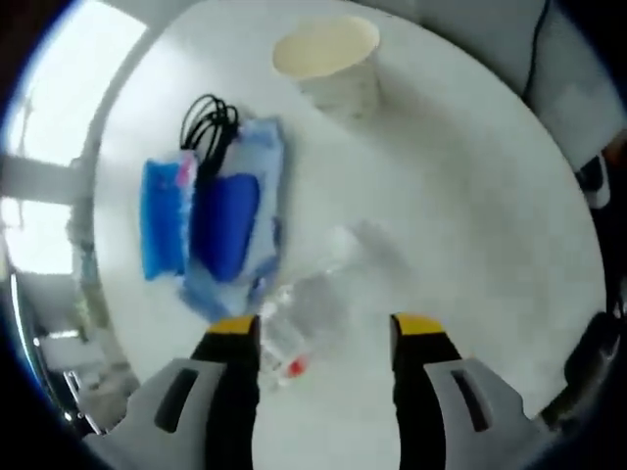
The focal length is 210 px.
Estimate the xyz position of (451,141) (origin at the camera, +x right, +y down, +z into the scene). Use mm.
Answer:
(107, -73, 136)

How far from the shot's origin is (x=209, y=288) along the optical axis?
0.621ft

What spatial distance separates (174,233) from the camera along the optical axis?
0.169 m

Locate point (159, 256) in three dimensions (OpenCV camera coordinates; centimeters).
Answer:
(-16.6, 2.6, 16.4)

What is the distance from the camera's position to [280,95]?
0.618ft

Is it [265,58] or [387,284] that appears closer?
[387,284]

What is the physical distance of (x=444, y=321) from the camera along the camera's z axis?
5.26 inches

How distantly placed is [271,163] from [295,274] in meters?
0.099

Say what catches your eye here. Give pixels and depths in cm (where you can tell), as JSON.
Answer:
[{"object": "paper cup", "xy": [334, 61], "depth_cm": 8.7}, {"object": "clear plastic bottle", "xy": [304, 323]}, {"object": "white table", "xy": [470, 196], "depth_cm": 13.1}, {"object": "black cable", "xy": [209, 125]}]

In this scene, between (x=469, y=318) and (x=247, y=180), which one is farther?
(x=247, y=180)

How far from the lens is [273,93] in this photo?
19.1cm

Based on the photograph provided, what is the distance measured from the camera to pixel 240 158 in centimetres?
18.9

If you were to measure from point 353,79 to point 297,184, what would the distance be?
102 millimetres

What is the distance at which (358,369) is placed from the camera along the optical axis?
0.153 metres

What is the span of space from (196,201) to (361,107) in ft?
0.544

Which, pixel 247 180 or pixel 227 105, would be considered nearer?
pixel 247 180

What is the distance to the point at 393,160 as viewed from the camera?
0.152 meters

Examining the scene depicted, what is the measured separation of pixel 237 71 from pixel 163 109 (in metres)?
0.231
